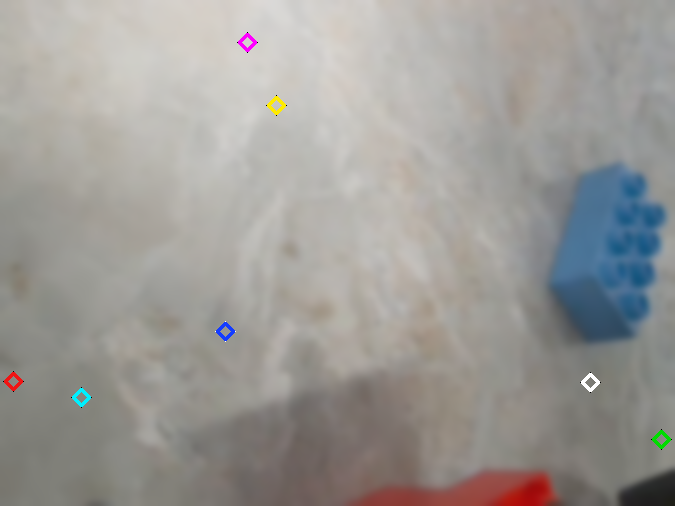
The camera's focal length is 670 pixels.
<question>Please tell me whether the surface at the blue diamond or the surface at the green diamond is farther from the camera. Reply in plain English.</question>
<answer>The surface at the green diamond is more distant.</answer>
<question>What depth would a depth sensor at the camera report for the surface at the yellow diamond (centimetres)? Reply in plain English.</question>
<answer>About 18.6 centimetres.</answer>
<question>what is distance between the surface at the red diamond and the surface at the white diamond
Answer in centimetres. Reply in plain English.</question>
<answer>I'd say 20.6 centimetres.</answer>
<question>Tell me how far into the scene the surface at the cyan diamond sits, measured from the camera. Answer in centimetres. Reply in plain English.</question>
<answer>Its depth is about 13.9 centimetres.</answer>
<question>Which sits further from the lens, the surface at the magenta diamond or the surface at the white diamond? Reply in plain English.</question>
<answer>The surface at the white diamond sits farther back.</answer>
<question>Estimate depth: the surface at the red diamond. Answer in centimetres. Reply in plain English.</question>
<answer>The surface at the red diamond sits about 13.1 centimetres away.</answer>
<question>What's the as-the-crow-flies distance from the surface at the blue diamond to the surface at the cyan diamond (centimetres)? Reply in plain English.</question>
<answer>3.6 centimetres or so.</answer>
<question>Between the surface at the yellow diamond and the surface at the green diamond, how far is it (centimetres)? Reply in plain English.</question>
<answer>Just about 21.2 centimetres.</answer>
